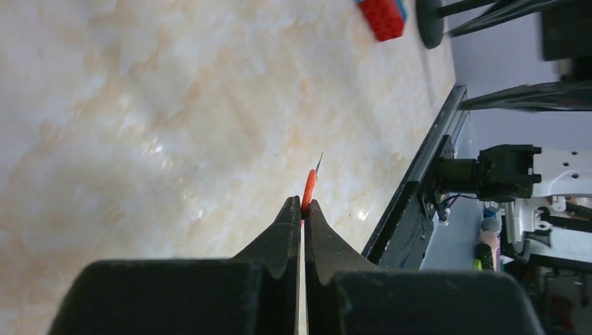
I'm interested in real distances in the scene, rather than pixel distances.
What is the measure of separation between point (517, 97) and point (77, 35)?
0.829 feet

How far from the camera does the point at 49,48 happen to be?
0.142 m

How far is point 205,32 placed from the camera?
0.204 m

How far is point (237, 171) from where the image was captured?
225 mm

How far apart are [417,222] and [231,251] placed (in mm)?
367

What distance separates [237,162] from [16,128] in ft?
0.399

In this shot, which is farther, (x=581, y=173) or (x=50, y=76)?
(x=581, y=173)

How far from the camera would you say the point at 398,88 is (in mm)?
442

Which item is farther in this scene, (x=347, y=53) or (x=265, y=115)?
(x=347, y=53)

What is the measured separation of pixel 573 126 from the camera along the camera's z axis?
671 mm

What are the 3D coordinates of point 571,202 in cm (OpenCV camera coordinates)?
(114.7, 14.8, 124.2)

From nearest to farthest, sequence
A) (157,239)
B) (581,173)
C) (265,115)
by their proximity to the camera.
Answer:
(157,239), (265,115), (581,173)

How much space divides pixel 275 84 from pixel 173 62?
0.290 feet

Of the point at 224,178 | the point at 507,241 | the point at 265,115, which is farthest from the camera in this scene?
the point at 507,241

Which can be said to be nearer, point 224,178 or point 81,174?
point 81,174

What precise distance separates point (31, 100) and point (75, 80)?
0.021 meters

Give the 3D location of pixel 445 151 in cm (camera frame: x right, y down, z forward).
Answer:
(29.4, -3.2, 59.4)

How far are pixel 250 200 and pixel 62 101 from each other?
5.13 inches

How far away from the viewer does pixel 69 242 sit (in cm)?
14.9

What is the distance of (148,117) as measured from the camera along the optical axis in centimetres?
17.7

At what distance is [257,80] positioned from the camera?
23.9 centimetres

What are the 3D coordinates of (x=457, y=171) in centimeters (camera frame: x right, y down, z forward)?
(28.1, 0.7, 52.6)

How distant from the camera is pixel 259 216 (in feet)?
0.797
